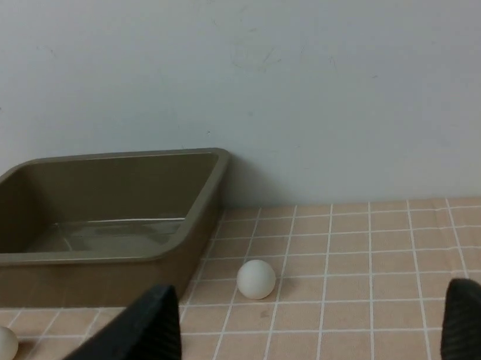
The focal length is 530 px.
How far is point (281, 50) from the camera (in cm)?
60.2
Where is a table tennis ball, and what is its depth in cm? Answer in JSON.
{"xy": [256, 276], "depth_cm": 53.3}
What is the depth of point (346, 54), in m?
0.59
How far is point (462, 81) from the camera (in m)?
0.59
